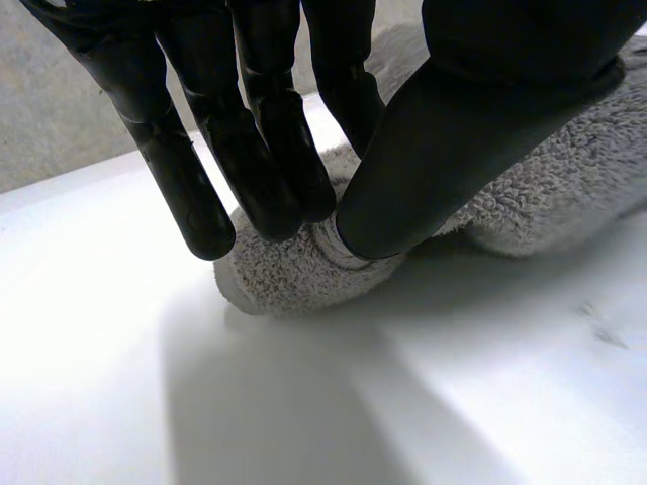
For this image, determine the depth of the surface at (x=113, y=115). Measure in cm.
63.4 centimeters

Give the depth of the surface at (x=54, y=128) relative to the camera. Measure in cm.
60.8 centimeters

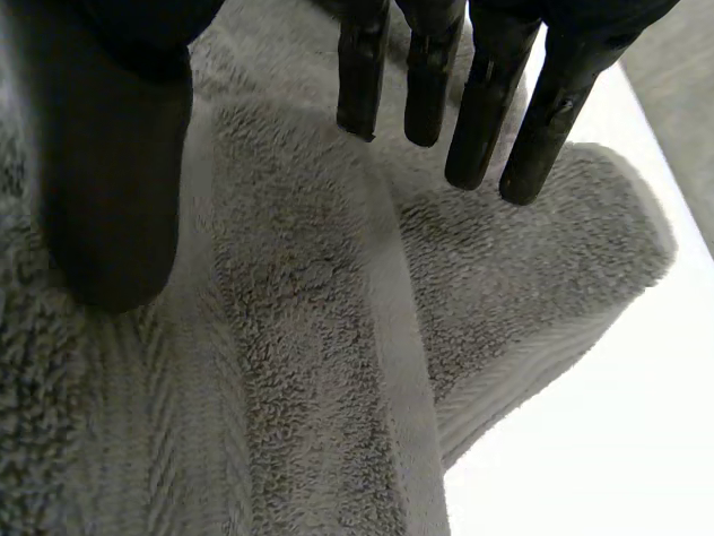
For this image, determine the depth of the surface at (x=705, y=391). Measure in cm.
37.6 centimeters

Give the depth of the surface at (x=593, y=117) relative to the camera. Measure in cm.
46.7 centimeters

